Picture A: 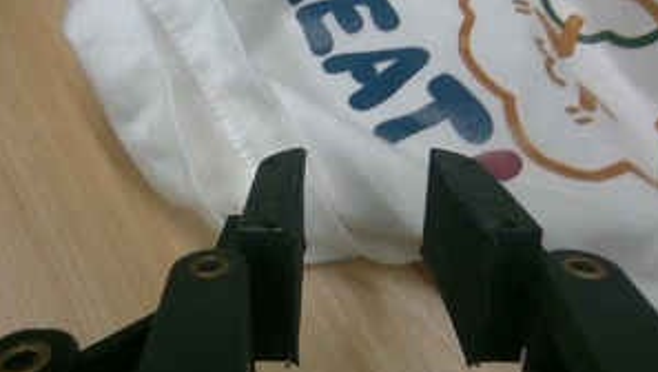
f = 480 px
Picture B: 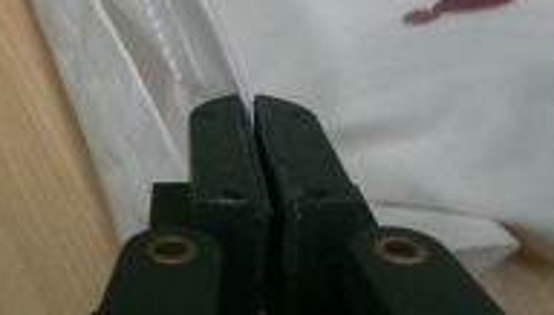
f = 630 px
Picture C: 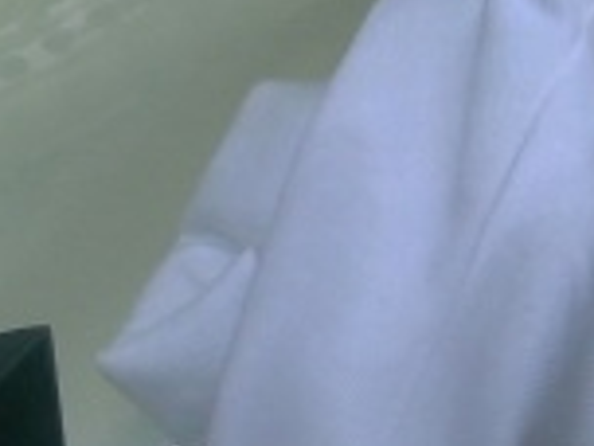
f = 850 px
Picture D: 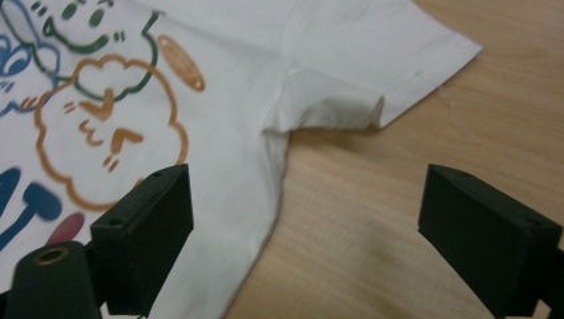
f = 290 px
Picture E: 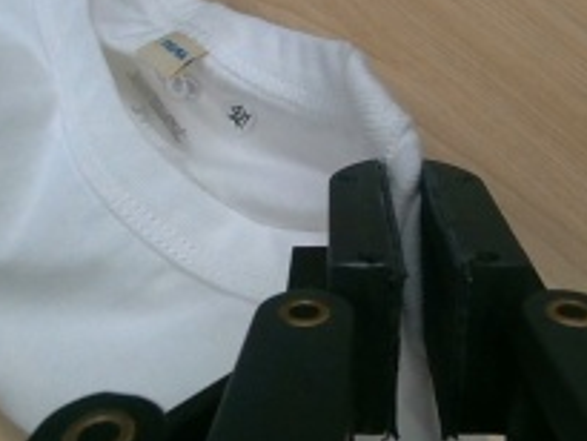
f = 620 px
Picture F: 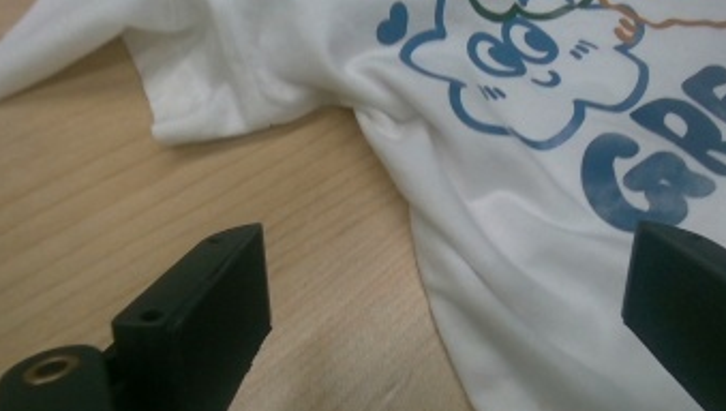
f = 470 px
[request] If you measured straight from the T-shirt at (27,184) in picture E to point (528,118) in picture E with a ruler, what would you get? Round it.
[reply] about 17 cm
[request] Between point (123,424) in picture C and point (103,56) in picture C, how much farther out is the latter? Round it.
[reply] about 3 cm
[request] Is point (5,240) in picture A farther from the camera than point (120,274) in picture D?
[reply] yes
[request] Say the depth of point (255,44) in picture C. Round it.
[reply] about 19 cm
